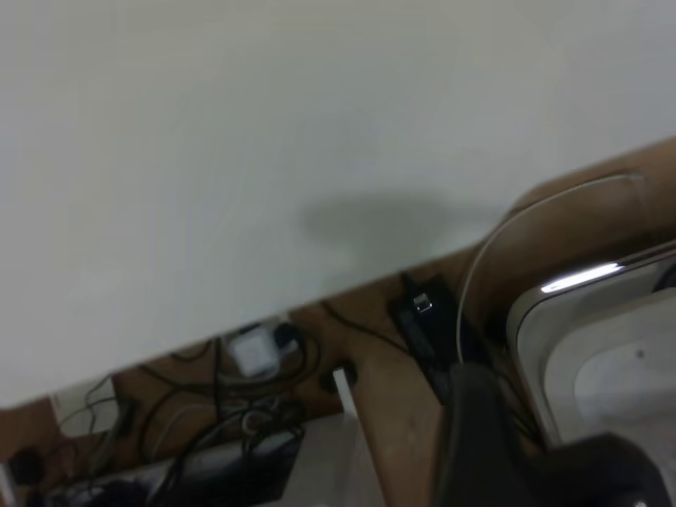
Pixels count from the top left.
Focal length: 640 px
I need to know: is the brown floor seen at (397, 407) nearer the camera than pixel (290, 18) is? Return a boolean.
false
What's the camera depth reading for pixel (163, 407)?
55.7 inches
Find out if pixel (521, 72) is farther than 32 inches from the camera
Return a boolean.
false
